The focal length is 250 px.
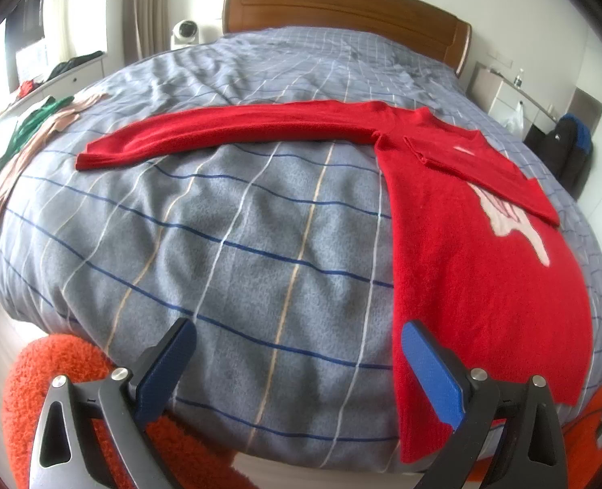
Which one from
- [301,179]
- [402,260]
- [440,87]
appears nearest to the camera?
[402,260]

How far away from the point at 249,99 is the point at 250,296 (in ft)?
0.969

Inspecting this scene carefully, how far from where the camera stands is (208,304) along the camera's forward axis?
130 millimetres

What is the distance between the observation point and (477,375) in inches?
2.39

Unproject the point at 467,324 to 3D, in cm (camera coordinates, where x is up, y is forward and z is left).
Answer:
(-5.2, 13.1, -11.0)

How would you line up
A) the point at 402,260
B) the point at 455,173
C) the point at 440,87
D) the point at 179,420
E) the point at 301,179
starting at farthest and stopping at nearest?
the point at 440,87 > the point at 455,173 > the point at 301,179 > the point at 402,260 > the point at 179,420

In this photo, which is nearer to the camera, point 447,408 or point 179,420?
point 447,408

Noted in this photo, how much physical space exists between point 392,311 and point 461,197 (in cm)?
14.4

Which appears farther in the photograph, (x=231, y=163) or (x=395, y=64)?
(x=395, y=64)

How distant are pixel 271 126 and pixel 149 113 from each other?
0.623ft

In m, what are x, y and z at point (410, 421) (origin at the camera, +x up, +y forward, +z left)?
(-0.100, 0.106, -0.063)

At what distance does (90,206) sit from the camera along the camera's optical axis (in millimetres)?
147

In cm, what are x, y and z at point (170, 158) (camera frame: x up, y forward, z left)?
(7.7, 19.2, 11.6)

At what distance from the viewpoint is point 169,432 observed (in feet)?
0.311

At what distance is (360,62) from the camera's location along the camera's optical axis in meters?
0.874

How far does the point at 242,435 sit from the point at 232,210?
0.463 ft

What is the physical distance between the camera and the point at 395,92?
474 mm

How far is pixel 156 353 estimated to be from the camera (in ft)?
0.237

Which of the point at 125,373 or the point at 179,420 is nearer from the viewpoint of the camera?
the point at 125,373

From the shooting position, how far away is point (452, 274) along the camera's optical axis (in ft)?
0.481

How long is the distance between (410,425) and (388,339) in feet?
0.186

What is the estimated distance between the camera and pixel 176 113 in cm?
23.7

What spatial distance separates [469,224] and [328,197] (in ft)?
0.408
